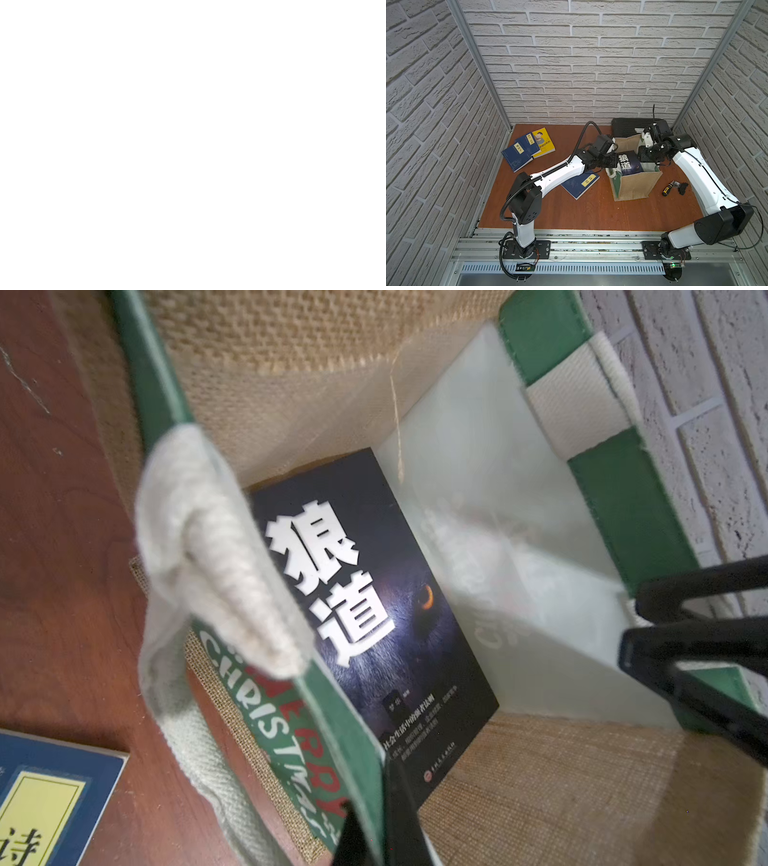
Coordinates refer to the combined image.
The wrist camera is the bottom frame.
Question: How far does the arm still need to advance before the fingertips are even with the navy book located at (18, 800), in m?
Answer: about 0.047 metres

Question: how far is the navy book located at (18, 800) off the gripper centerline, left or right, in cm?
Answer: left by 20.3 centimetres

